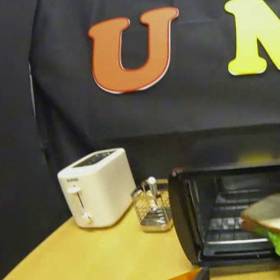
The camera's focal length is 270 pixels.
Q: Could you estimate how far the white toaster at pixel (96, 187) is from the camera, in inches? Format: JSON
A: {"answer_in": 22.1}
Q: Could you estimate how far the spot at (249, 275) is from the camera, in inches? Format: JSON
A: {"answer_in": 12.2}
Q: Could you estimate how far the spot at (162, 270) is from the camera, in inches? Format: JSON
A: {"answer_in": 15.0}
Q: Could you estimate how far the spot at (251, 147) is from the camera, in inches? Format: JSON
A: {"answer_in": 14.8}
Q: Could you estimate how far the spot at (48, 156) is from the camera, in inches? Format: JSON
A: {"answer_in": 36.2}
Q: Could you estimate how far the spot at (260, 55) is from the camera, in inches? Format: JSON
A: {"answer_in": 24.6}
